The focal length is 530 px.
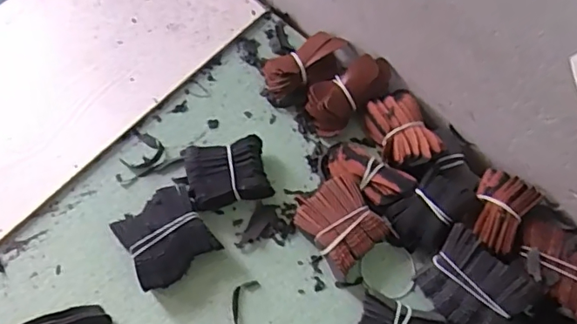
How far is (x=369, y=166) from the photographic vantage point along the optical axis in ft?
1.633

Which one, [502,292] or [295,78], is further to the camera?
[295,78]

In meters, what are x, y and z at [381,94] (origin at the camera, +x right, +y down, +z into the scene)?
(0.092, -0.067, 0.521)

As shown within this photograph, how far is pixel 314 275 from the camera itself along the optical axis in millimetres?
488

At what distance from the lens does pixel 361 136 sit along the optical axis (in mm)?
535

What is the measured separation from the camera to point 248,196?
50.7cm

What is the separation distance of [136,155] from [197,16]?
171 mm

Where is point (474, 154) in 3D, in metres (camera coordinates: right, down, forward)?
(0.179, -0.007, 0.504)

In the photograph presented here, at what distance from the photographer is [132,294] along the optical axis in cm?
48.3

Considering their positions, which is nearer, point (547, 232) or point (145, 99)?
point (547, 232)

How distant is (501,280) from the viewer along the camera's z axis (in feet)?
1.437

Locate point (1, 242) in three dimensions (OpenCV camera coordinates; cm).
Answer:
(-26.9, 7.6, 49.3)

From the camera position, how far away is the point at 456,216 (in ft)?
1.540

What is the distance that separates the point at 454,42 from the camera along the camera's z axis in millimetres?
432

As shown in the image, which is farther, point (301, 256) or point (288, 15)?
point (288, 15)

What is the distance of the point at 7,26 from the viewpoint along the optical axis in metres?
0.574

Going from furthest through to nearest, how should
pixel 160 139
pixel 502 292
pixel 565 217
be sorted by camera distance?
1. pixel 160 139
2. pixel 565 217
3. pixel 502 292

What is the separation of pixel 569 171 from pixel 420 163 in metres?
0.123

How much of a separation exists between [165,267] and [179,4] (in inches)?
11.74

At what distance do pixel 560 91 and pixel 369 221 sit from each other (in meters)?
0.189

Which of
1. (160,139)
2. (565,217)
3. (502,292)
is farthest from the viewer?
(160,139)

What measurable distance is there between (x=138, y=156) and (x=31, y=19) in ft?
0.674

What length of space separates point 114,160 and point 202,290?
15.9cm
